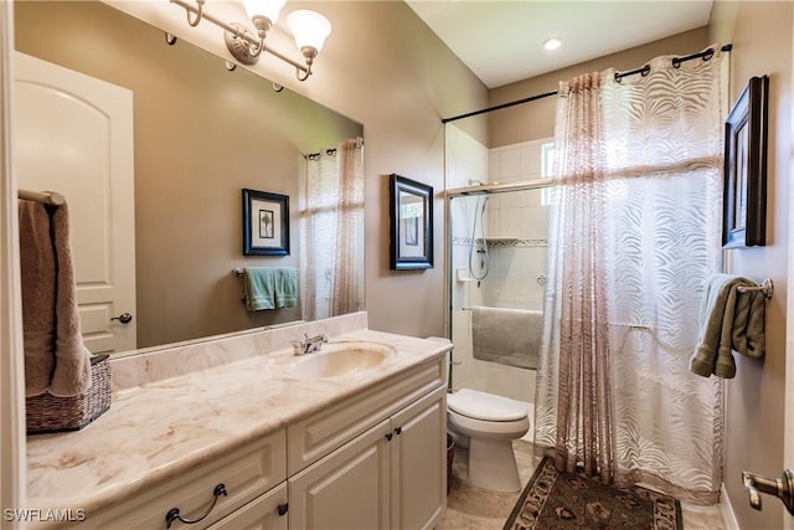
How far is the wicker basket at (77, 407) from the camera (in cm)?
75.4
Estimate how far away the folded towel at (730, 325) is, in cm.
110.4
